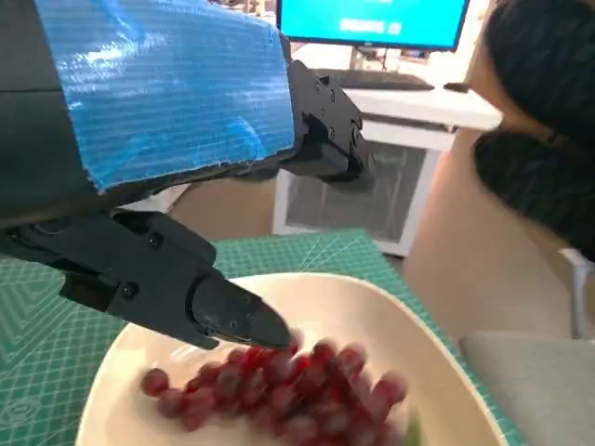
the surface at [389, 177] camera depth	152.0 centimetres.
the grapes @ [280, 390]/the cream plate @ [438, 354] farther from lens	The cream plate.
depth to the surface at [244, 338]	12.3 centimetres.
